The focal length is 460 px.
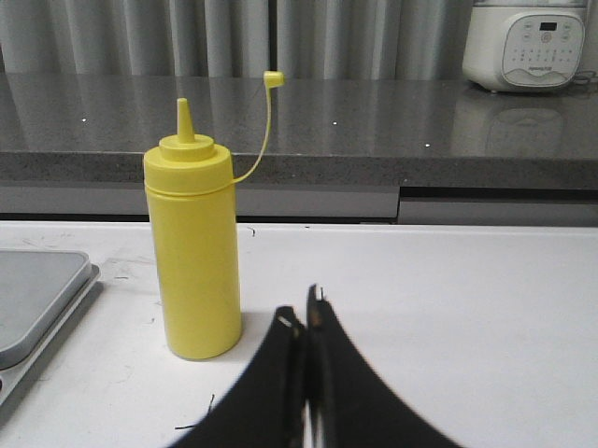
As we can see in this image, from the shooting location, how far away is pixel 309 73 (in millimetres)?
1162

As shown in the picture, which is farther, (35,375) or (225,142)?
(225,142)

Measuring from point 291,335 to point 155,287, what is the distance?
40.1cm

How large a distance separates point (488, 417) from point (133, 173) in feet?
1.504

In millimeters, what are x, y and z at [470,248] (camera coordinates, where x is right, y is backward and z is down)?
(206, -547, 42)

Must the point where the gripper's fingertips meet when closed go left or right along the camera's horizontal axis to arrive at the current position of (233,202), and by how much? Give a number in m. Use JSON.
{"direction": "left", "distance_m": 0.049}

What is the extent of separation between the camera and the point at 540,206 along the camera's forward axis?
23.44 inches

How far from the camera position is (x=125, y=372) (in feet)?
1.178

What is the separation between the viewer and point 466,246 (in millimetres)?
552

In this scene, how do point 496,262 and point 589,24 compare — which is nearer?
point 496,262

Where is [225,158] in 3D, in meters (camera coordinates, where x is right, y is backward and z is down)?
(-0.050, -0.324, -0.039)

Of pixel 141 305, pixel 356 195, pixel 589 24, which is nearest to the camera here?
pixel 141 305

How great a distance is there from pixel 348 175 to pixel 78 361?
1.170 ft

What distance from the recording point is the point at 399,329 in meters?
0.411

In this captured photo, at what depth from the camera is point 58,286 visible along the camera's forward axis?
15.73 inches

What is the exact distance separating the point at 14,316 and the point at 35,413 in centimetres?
7.9

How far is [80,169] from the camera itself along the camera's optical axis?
56.9 centimetres

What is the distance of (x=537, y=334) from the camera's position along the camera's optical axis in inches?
16.10

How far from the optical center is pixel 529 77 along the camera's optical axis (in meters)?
0.911

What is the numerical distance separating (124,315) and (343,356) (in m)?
0.382

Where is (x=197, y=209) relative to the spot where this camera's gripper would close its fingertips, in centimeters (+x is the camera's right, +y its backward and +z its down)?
(-7.1, -19.9, -3.5)

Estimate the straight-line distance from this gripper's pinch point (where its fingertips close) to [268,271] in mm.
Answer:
384

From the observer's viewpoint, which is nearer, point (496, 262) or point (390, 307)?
point (390, 307)

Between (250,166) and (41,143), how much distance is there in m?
0.272

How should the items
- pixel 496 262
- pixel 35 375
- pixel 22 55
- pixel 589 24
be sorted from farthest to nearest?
pixel 22 55 → pixel 589 24 → pixel 496 262 → pixel 35 375

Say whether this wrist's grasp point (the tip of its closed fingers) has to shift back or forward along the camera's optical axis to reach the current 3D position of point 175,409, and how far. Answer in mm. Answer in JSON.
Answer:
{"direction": "forward", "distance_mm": 212}

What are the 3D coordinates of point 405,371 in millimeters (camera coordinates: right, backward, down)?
(87, -366, 125)
